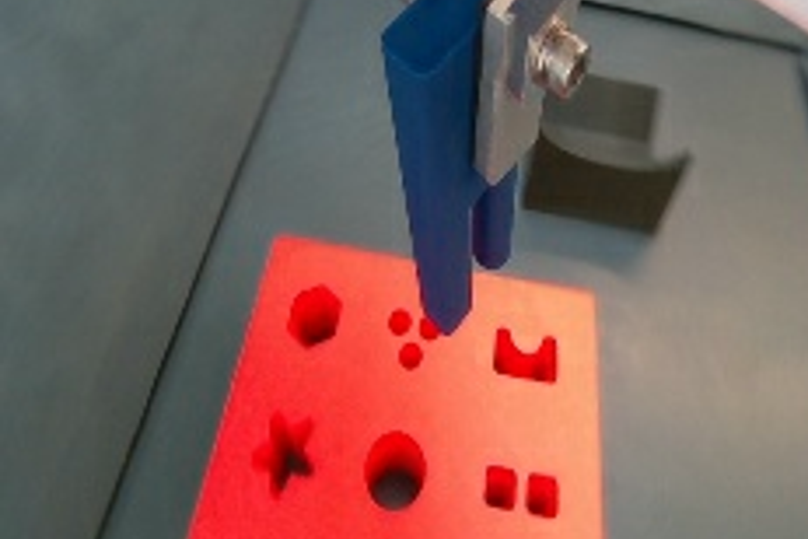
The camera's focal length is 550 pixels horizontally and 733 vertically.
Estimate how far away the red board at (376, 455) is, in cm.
32.8
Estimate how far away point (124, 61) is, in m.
0.407
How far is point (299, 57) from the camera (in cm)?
55.1
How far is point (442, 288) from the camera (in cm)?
17.6
